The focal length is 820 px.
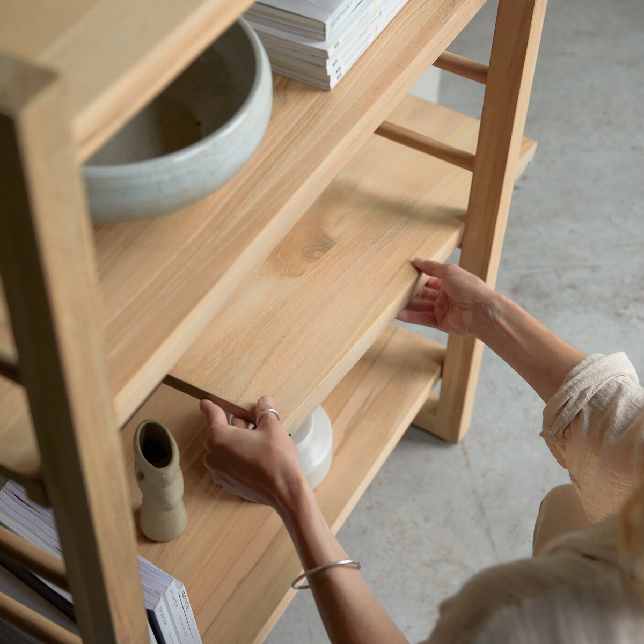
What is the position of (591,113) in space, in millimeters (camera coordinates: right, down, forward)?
(775, -599, 2355)

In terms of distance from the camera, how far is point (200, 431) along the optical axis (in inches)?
52.5

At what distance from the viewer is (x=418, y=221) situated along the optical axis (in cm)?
125

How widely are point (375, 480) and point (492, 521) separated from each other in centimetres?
25

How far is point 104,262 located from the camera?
2.19ft

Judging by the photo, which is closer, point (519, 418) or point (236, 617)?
point (236, 617)

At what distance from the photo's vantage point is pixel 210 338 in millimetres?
1054

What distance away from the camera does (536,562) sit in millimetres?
730

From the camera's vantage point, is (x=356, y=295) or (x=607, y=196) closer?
(x=356, y=295)

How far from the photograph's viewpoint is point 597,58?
250 cm

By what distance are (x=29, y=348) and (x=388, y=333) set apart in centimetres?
117

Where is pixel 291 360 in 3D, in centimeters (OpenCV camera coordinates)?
(-4, 5, 104)

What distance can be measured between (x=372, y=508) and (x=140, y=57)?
132cm

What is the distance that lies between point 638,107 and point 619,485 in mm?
1696

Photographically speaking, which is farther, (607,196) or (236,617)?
(607,196)

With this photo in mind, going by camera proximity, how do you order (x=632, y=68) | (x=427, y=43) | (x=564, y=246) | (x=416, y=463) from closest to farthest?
(x=427, y=43) < (x=416, y=463) < (x=564, y=246) < (x=632, y=68)

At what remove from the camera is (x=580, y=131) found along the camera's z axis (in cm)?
231

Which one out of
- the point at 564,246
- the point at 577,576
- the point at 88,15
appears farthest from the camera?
the point at 564,246

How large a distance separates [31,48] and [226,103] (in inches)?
12.6

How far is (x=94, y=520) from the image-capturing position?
0.62 metres

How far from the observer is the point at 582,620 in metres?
0.70

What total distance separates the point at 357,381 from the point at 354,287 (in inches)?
18.5

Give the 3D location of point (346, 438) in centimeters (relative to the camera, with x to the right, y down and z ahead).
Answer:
(4, 21, 148)
